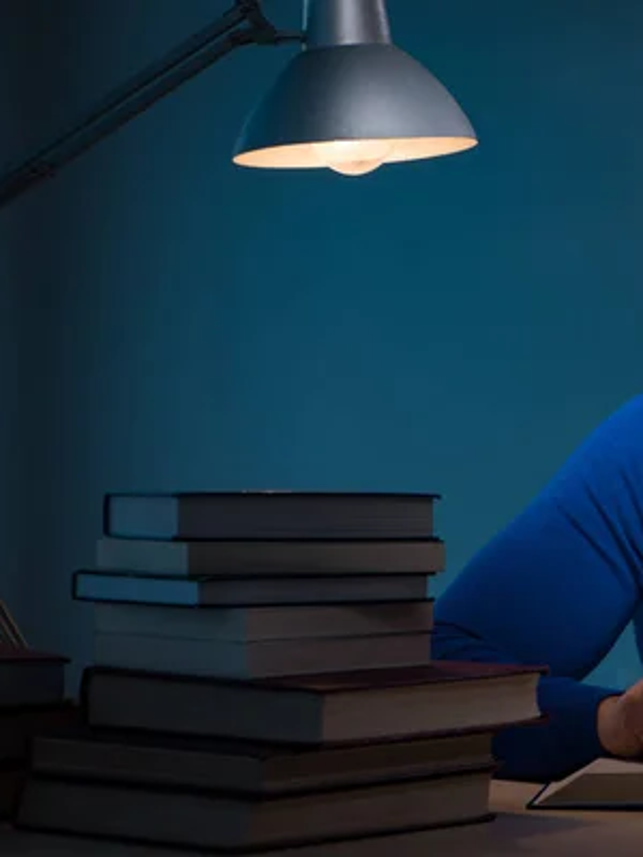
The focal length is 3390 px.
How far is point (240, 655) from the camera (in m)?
1.784
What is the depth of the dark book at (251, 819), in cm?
175.6
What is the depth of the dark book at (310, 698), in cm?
176.7
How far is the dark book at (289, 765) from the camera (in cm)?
175.6
